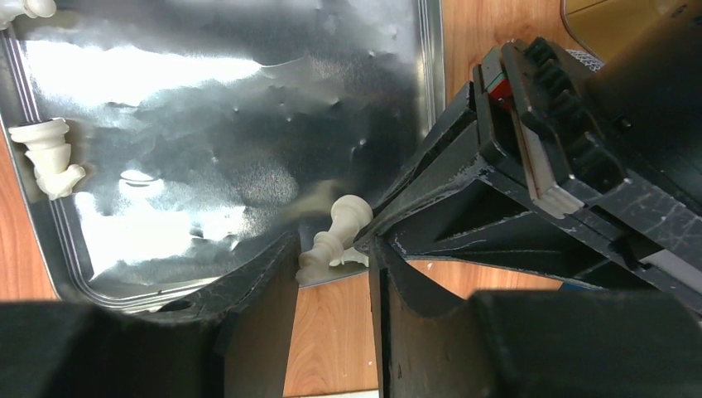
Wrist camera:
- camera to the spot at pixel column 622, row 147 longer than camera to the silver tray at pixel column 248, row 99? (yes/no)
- No
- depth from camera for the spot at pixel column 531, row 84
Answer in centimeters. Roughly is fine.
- 10 cm
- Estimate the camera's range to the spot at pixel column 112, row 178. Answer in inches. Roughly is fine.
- 6 in
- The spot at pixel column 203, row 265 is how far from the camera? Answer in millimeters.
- 169 mm
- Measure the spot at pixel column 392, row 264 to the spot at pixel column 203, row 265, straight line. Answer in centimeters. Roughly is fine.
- 11 cm
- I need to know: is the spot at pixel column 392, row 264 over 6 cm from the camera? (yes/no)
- Yes
